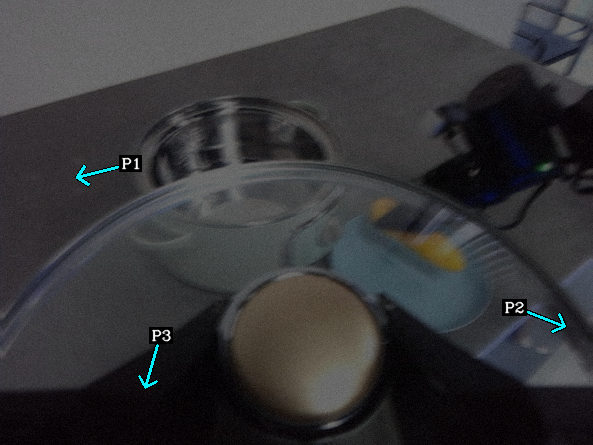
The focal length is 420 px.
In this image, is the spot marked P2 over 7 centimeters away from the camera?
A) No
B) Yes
B)
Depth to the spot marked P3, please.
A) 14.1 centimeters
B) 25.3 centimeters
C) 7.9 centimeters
C)
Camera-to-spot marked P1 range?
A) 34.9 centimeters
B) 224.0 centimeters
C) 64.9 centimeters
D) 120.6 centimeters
C)
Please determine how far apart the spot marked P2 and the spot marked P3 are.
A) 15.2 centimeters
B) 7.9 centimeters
A)
